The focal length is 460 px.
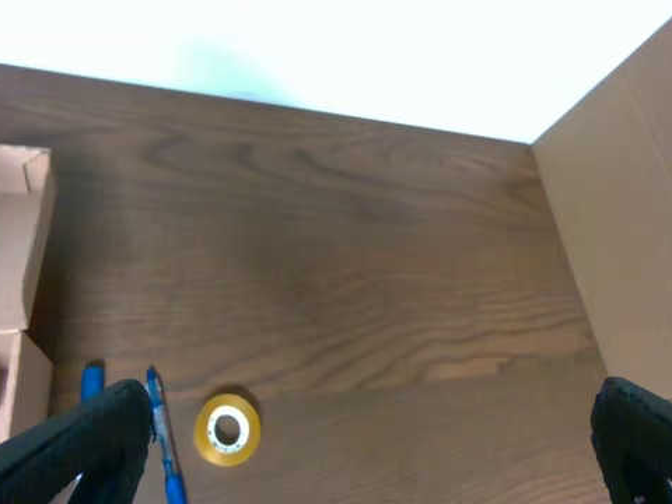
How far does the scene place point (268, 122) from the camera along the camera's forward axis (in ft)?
1.837

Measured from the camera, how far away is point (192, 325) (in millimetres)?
433

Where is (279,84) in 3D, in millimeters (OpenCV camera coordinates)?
(-67, -201, 550)

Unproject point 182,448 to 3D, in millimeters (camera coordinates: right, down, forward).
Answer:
(-128, 165, 389)

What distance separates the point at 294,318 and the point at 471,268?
24.1 cm

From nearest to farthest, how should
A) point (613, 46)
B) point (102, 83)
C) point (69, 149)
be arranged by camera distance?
1. point (69, 149)
2. point (102, 83)
3. point (613, 46)

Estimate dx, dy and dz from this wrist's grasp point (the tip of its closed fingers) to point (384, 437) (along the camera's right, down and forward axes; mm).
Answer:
(41, 148, 350)

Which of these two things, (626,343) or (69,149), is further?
(626,343)

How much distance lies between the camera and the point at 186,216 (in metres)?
0.476

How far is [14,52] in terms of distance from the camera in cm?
47.3

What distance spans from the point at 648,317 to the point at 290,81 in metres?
0.519

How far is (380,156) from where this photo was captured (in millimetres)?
597

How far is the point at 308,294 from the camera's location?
1.584 feet

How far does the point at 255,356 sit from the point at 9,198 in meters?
0.233

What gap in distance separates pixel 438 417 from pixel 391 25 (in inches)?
16.70

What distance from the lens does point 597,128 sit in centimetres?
59.7

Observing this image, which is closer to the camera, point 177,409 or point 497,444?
point 177,409

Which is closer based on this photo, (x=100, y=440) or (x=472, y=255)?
(x=100, y=440)

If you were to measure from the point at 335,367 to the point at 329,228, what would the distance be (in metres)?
0.157

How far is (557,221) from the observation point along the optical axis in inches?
25.88

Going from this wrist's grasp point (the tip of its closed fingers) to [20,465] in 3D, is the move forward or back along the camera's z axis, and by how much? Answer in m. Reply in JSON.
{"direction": "back", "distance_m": 0.029}

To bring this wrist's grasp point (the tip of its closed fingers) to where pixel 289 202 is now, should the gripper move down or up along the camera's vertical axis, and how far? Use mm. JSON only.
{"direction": "up", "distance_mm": 91}

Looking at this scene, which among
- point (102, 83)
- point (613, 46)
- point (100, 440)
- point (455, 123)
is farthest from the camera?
point (455, 123)

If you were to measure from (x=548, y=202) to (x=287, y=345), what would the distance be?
462 millimetres

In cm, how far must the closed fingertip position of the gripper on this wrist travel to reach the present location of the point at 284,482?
35.4

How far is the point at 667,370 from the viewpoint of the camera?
502mm

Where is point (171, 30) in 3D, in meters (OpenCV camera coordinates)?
(-0.165, -0.224, 0.468)
